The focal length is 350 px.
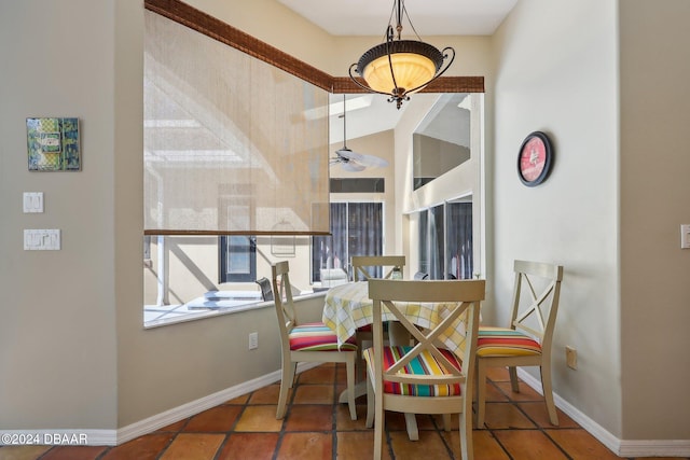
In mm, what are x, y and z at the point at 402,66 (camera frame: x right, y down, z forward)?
(316, -898, 1920)

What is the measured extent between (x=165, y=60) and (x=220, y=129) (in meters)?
0.52

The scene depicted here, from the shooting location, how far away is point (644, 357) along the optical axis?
1.85 m

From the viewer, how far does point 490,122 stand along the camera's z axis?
3.27m

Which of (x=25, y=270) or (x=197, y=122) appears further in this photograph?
(x=197, y=122)

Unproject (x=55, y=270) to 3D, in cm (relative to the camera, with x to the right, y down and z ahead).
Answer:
(-162, 23, 196)

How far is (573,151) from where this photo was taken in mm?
2221

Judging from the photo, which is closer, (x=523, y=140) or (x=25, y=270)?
(x=25, y=270)

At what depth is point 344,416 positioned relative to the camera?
2.23m

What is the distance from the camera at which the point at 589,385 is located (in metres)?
2.07

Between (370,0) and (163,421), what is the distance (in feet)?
10.9

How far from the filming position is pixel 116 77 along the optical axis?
1.97 meters

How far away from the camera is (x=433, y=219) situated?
4664 millimetres

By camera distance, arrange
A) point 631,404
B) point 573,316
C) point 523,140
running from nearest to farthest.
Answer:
point 631,404 → point 573,316 → point 523,140

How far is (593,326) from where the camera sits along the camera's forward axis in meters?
2.04

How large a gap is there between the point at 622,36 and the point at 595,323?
1.57 metres

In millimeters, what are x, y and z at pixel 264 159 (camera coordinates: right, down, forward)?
(-634, -553, 2768)

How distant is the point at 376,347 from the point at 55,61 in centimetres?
232

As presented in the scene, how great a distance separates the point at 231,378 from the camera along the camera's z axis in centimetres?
251

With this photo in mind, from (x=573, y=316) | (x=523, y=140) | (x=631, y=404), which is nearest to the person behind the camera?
(x=631, y=404)

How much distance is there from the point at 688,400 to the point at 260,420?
238cm

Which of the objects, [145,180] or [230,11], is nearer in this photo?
[145,180]

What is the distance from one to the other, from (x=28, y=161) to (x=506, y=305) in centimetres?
350
